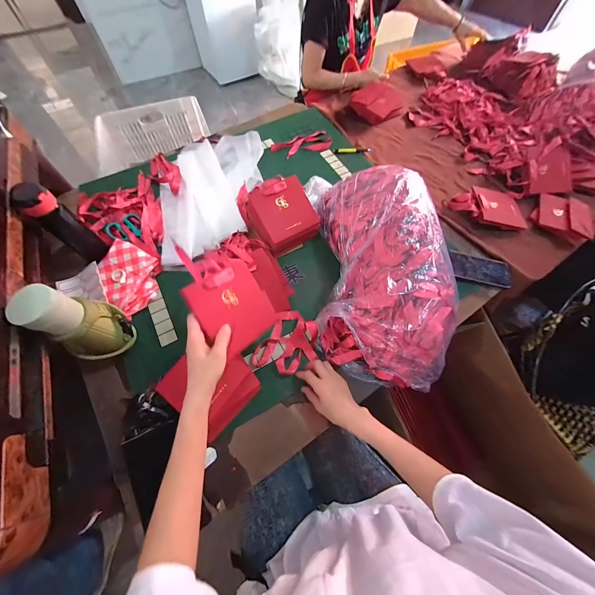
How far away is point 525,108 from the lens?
0.942m

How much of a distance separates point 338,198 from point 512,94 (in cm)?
99.2

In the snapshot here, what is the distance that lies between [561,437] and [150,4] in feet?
9.534

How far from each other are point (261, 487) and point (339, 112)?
1.237 metres

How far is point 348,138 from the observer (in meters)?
0.898

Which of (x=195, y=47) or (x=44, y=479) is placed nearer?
(x=44, y=479)

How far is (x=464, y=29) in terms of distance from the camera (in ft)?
3.584

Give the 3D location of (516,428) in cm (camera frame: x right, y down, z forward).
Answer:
(60.3, 36.2, 71.7)

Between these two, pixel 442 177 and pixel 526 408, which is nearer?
pixel 526 408

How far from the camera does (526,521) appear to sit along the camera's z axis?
0.308 meters

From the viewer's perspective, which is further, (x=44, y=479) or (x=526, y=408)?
(x=526, y=408)

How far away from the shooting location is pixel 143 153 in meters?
1.255

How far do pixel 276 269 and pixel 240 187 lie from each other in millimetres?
333

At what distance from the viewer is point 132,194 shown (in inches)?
30.08

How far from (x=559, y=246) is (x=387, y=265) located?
533 millimetres

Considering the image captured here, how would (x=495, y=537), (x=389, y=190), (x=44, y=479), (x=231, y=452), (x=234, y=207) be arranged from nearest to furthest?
(x=495, y=537)
(x=44, y=479)
(x=231, y=452)
(x=389, y=190)
(x=234, y=207)

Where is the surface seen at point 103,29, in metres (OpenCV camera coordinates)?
(-1.225, -1.694, 1.643)

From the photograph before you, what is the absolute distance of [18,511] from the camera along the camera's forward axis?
0.308 metres

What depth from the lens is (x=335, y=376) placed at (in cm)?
52.3

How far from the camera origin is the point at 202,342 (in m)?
0.408

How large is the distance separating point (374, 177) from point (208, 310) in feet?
1.609

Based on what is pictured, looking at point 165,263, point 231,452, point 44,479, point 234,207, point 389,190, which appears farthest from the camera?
point 234,207

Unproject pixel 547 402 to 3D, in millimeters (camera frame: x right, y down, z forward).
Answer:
(721, 304, 751)
